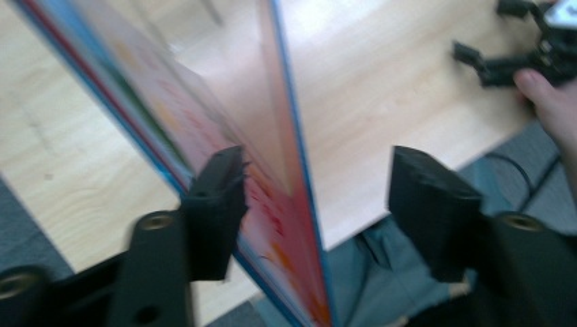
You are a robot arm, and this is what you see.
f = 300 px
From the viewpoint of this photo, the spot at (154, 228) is 0.07m away.
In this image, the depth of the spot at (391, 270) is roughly 0.52m.
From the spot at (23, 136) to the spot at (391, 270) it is 0.59m.
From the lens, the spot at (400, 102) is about 0.41m away.
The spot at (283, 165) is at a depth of 0.40m.
